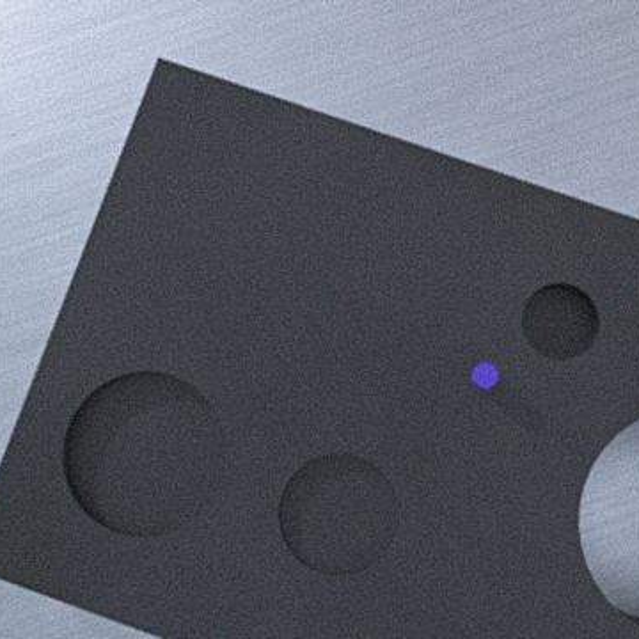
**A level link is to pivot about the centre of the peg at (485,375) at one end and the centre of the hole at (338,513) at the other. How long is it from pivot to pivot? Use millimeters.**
Around 41 millimeters.

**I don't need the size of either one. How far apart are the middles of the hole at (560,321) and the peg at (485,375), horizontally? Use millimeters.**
Around 20 millimeters.

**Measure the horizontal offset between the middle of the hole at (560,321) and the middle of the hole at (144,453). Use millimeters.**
Around 90 millimeters.

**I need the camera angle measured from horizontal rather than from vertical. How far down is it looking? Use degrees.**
Around 81°.

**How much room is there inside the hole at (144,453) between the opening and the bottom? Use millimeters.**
Around 5 millimeters.

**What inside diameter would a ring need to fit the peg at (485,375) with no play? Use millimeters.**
Around 5 millimeters.

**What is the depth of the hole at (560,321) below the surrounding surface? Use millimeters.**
Around 8 millimeters.

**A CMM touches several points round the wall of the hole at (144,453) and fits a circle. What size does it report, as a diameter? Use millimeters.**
Around 34 millimeters.

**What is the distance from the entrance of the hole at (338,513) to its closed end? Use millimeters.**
Around 3 millimeters.

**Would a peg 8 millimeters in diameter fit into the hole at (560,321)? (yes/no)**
Yes.

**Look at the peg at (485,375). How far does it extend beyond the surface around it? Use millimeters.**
Around 7 millimeters.

